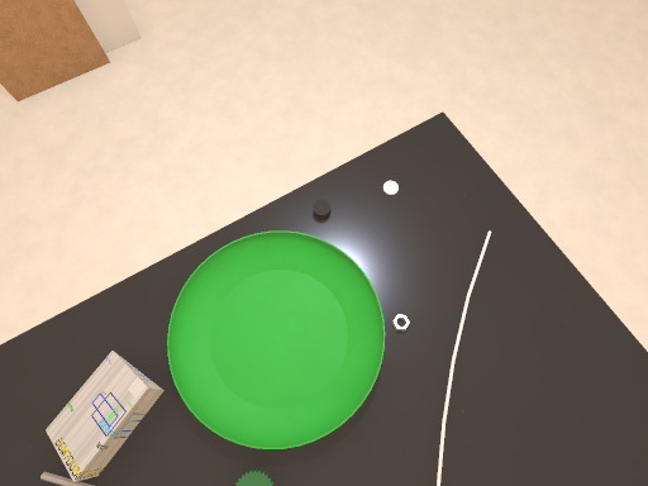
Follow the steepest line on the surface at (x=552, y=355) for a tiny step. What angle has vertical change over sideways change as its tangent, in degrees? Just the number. 0
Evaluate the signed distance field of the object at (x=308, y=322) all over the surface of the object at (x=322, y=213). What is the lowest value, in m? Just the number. 0.036
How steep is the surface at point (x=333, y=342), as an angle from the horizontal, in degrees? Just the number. 0
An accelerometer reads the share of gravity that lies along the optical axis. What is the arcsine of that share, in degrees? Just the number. 68
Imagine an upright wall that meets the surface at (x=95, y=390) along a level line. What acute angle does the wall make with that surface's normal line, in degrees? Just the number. 32
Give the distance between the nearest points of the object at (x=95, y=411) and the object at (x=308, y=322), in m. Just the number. 0.020
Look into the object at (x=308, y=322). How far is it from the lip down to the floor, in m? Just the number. 0.028
